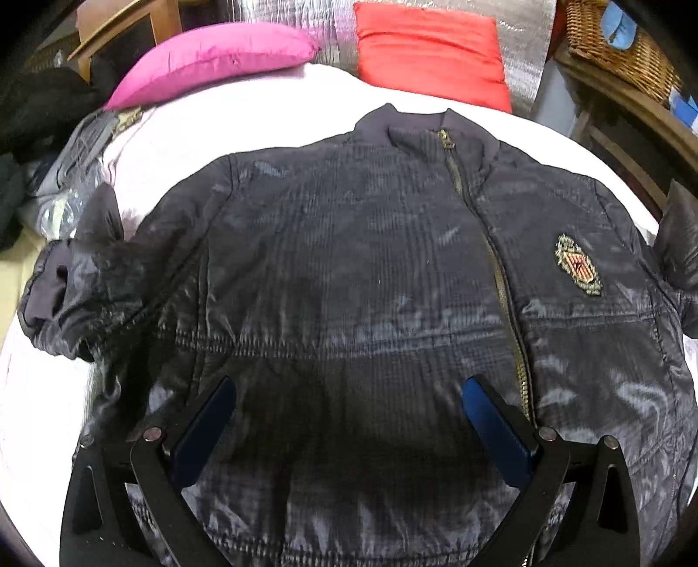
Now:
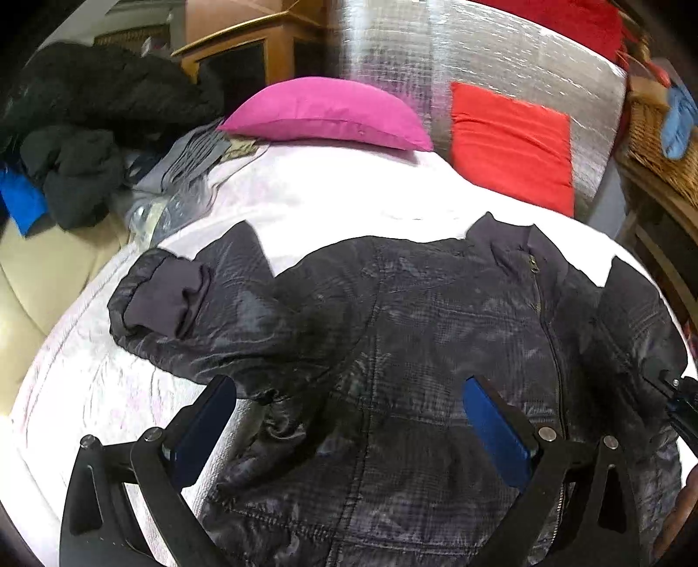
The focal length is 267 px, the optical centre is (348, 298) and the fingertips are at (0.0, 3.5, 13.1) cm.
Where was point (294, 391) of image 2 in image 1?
[106, 338]
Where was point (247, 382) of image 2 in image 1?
[71, 338]
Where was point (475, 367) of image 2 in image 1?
[358, 267]
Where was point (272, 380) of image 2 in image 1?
[89, 331]
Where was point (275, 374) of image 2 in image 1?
[93, 323]
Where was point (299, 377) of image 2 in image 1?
[113, 321]
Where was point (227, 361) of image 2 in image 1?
[64, 322]
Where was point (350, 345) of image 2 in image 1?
[174, 270]
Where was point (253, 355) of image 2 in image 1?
[75, 308]
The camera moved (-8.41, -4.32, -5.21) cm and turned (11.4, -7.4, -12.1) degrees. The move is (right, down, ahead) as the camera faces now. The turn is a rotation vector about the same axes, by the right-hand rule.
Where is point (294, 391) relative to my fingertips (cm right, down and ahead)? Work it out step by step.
In image 1: (106, 338)
Lens distortion: too large to triangulate
Depth by eye ≈ 16.7 cm
Right of the camera ≈ -3.6 cm
Down from the camera ≈ 6.2 cm
Offset = (right, down, depth) − fingertips = (-3.6, 6.2, 16.7) − (0.0, 3.5, 13.1) = (-3.6, 2.7, 3.6) cm
Between the fingers? no
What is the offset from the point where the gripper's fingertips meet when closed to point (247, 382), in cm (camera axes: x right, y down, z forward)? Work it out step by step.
In image 1: (71, 338)
Lens distortion: too large to triangulate
Depth by eye ≈ 16.0 cm
Right of the camera ≈ -6.6 cm
Down from the camera ≈ 5.5 cm
Offset = (right, down, depth) − fingertips = (-6.6, 5.5, 16.0) − (0.0, 3.5, 13.1) = (-6.6, 2.0, 2.9) cm
Between the fingers? no
